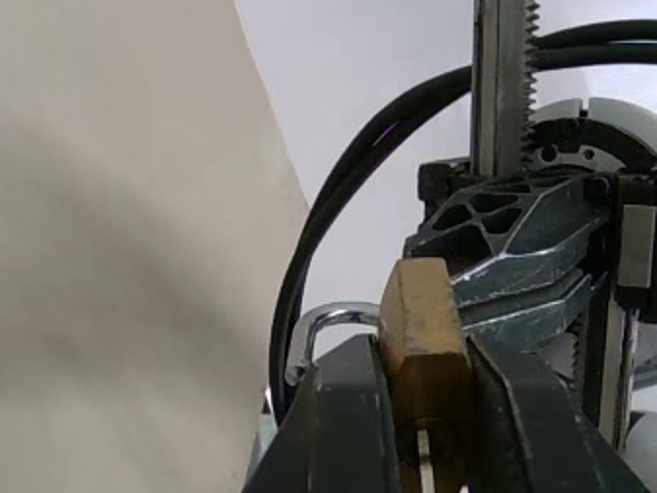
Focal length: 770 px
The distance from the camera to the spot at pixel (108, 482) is 26.2 centimetres.
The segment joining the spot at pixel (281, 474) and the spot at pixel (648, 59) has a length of 14.3 centimetres.
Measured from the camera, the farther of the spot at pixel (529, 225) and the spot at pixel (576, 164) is the spot at pixel (576, 164).
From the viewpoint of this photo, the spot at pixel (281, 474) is 7.0 centimetres away.
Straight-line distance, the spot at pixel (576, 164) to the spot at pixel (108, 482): 18.8 centimetres.
